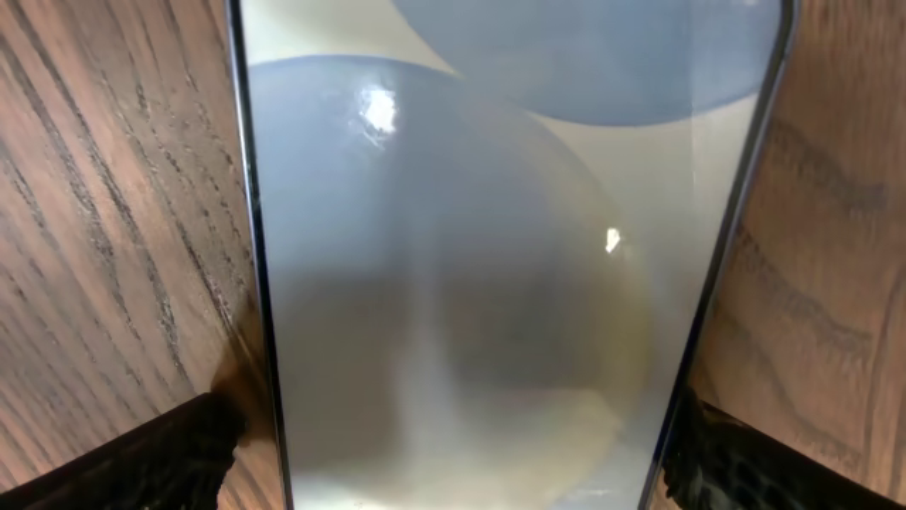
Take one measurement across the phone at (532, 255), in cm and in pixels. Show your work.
Real size ≈ 8.4 cm
Edges: (255, 255), (722, 255)
Size in the image = 722 - 255 = 467 px
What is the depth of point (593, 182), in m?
0.076
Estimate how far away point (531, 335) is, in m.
0.086
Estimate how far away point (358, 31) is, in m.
0.067
